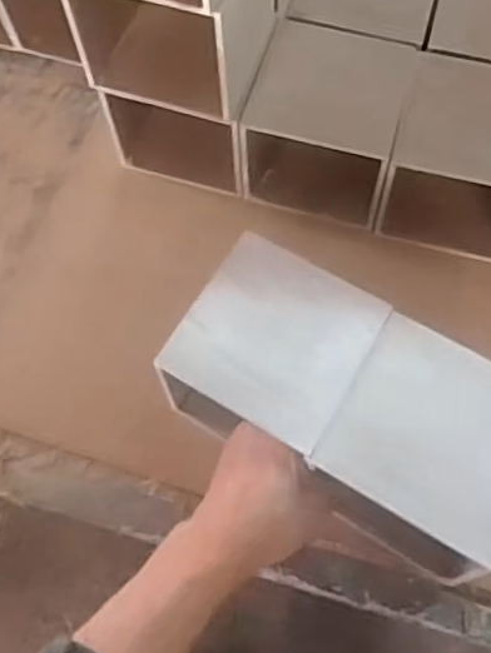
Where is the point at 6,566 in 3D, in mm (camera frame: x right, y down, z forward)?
(-398, 392, 1323)

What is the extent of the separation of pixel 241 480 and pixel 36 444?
18.9cm

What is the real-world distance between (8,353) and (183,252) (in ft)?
0.531

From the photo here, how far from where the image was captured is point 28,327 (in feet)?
1.996

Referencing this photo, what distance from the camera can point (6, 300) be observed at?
2.017 feet

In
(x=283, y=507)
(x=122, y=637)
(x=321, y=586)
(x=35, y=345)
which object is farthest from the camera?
(x=35, y=345)

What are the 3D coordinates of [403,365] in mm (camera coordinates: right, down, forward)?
(97, 23, 457)

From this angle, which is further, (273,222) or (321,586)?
(273,222)

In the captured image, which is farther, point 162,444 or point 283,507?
point 162,444

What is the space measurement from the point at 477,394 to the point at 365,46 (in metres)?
0.287

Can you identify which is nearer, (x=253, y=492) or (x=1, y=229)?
(x=253, y=492)

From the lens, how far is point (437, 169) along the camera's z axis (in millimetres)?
513

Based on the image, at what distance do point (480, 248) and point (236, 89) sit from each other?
0.243 meters

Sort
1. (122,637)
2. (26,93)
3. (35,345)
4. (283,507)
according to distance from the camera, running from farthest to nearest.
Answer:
1. (26,93)
2. (35,345)
3. (283,507)
4. (122,637)

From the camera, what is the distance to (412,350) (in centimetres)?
46.0

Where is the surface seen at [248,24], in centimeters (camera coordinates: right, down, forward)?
(0.2, -21.4, 49.6)

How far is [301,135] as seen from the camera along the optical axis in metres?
0.528

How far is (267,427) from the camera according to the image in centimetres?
44.7

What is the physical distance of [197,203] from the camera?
63.3 cm

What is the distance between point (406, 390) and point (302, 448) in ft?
0.235

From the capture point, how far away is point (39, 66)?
703mm

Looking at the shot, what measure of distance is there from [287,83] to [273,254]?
0.151m

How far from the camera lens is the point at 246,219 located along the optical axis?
622 mm
